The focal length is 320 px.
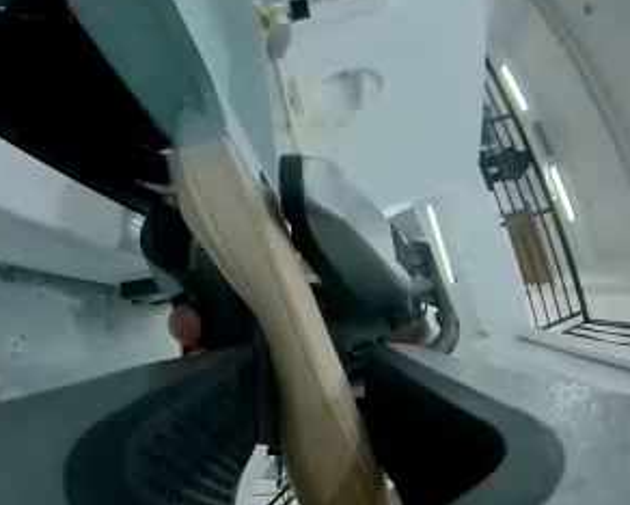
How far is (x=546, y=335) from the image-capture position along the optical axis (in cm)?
309.8

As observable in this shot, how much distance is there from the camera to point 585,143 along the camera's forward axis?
494.9 cm

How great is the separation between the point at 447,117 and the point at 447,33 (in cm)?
90.0

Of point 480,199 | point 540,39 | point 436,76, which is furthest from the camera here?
point 540,39

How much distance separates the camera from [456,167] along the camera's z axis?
8.596ft

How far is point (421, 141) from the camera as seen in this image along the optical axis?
2599 millimetres

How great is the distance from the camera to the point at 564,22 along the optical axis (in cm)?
413.7

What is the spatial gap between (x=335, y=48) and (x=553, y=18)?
5.313m

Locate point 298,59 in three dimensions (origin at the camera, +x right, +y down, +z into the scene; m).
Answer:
(-0.154, -1.735, 2.597)

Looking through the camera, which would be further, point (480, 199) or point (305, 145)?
point (480, 199)

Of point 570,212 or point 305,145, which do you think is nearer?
point 305,145

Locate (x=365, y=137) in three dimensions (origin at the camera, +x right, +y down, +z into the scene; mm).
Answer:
(433, -967, 2604)

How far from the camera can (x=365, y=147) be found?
261.4cm

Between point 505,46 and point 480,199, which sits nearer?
point 480,199

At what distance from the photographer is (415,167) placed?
2626 mm

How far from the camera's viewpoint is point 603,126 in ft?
14.441

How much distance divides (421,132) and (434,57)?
0.778 metres

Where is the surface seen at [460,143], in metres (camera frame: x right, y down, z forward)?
(1.288, -0.920, 2.593)

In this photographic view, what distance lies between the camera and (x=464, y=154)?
260.5 centimetres

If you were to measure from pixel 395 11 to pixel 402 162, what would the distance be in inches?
60.84

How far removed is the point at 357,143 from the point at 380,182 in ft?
1.272

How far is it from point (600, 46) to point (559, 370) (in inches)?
208.10

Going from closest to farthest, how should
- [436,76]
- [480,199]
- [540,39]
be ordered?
1. [436,76]
2. [480,199]
3. [540,39]
